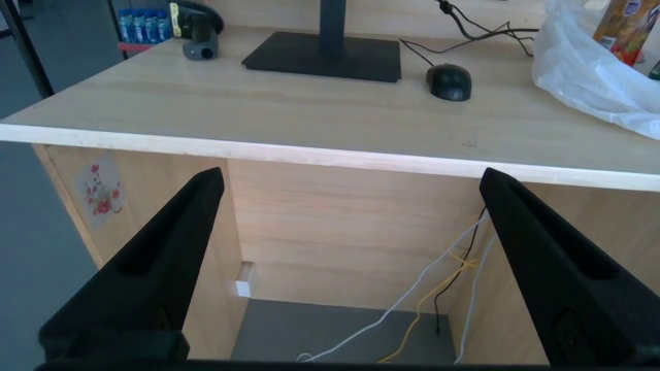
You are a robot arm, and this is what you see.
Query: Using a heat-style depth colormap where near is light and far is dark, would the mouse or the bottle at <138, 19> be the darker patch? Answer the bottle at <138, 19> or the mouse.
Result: the bottle
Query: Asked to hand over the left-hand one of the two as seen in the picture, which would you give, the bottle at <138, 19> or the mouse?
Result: the bottle
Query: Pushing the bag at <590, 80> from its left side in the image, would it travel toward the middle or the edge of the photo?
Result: the edge
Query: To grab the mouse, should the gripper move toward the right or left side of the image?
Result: right
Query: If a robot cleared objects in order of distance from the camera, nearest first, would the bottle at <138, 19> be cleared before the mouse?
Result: no
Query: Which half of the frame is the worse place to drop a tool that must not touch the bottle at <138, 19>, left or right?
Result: left
